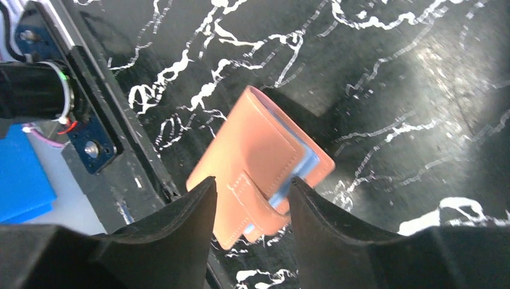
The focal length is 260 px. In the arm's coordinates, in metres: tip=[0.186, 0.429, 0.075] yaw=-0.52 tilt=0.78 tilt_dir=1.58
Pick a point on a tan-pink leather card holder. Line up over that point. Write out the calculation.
Tan-pink leather card holder: pixel (254, 153)
Going straight down, the gripper lands at: (265, 171)
Error right in the picture ≈ -0.010 m
Error up in the picture ≈ 0.009 m
Picture right, in the arm's axes = (cos(yaw), sin(yaw)) = (cos(-0.52), sin(-0.52)) = (0.868, -0.497)
Picture up, in the arm's axes = (-sin(yaw), cos(yaw)) = (0.497, 0.868)
Move = error right × picture right + error up × picture up = -0.010 × (0.868, -0.497) + 0.009 × (0.497, 0.868) = (-0.004, 0.013) m
Goal = tip + move = (0.186, 0.429) + (-0.004, 0.013) = (0.182, 0.442) m
Length of the move = √((-0.004)² + 0.013²) = 0.014 m
Lined up to begin with (within 0.02 m)? 0.014 < 0.02, so yes
